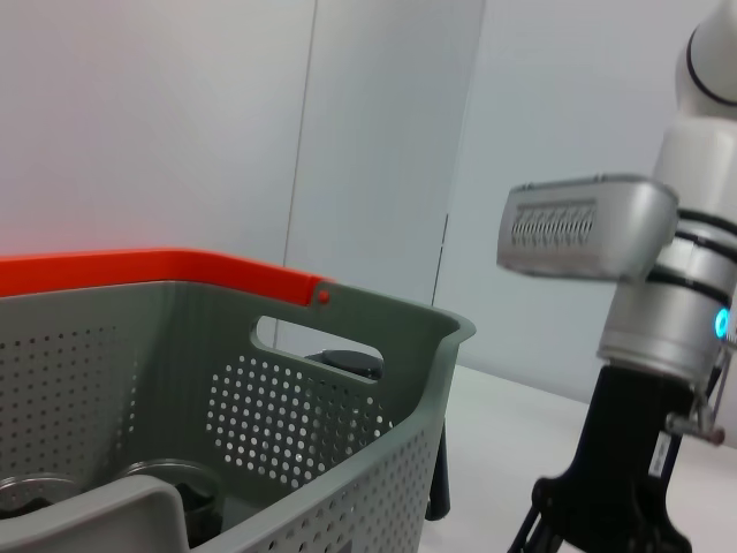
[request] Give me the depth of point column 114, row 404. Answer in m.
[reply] 0.508
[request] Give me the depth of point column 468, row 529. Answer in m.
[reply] 0.563
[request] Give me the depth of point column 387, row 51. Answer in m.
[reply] 0.756
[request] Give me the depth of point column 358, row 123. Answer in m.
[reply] 0.742
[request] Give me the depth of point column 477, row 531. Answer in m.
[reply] 0.561
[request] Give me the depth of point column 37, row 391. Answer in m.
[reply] 0.454
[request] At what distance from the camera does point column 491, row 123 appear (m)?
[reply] 0.959
